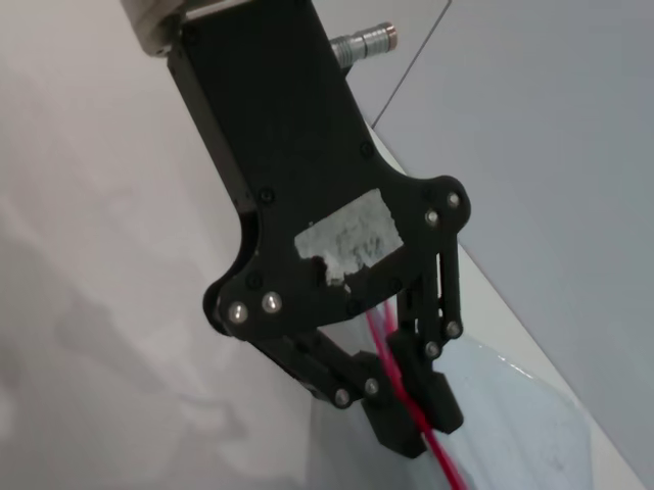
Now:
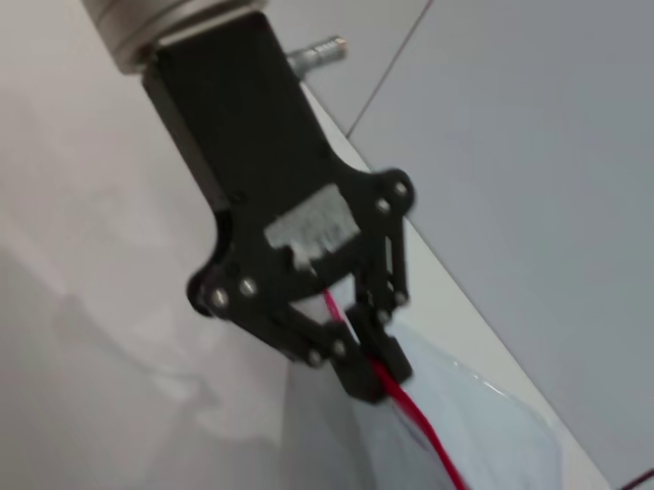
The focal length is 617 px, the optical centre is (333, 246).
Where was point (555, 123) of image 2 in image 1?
[588, 118]
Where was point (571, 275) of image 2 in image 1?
[603, 276]
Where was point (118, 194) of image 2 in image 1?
[140, 191]
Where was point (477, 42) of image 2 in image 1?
[507, 35]
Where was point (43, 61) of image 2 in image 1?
[66, 56]
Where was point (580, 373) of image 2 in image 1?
[611, 377]
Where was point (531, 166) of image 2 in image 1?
[562, 163]
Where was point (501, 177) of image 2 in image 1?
[530, 174]
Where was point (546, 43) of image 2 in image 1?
[579, 36]
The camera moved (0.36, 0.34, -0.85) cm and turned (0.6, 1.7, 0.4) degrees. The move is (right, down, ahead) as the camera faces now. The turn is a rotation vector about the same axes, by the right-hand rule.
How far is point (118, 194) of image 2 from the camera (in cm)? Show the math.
Match in image 1: (140, 191)
Lens distortion: small
With the camera's turn undone = (140, 191) rotated by (-0.6, -1.7, -0.4) degrees = (120, 198)
Shift in y = 198 - 194 = 4 px, too small to triangulate
Estimated depth ≈ 39.8 cm
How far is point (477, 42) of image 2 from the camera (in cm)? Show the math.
Match in image 1: (507, 35)
Lens distortion: small
With the camera's turn undone = (507, 35) rotated by (-0.6, -1.7, -0.4) degrees = (485, 43)
Shift in x = 485 - 477 = 8 px, too small to triangulate
Estimated depth ≈ 48.6 cm
